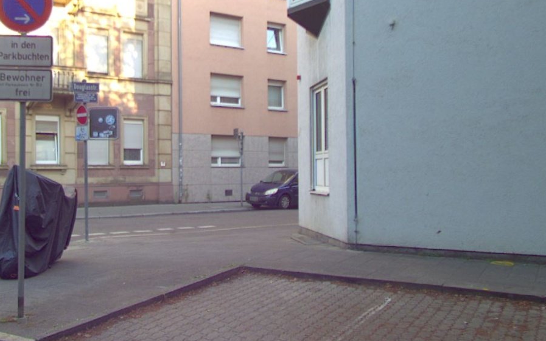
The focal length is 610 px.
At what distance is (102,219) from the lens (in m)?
20.4

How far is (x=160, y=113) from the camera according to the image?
25.3 metres

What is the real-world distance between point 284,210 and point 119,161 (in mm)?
6896

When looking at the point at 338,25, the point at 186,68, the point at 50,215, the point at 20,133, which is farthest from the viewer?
the point at 186,68

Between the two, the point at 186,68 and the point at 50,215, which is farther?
the point at 186,68

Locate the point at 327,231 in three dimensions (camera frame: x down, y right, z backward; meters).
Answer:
(1.12, 0.97, -11.80)

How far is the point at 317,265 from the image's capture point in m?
8.91

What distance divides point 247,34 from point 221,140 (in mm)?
5065

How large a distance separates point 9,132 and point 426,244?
52.9ft

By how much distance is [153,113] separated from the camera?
25.2 m

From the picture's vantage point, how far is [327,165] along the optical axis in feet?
39.9

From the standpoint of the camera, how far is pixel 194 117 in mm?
26559

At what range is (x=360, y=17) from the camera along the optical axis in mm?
10419

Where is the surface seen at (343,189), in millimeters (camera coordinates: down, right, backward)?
(316, 1152, -10813)

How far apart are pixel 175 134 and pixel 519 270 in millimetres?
18522

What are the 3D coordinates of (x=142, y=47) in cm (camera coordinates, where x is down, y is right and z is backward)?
(-503, -544, -2495)

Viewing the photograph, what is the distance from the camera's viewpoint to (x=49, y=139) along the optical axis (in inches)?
929

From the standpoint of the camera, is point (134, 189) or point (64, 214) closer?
point (64, 214)

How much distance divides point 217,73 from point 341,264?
19869mm

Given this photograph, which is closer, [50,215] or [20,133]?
[50,215]

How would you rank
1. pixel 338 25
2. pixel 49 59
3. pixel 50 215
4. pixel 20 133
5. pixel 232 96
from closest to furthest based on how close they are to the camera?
pixel 49 59 → pixel 50 215 → pixel 338 25 → pixel 20 133 → pixel 232 96

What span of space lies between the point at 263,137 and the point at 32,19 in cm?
2385

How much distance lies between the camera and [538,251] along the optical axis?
9.46 m
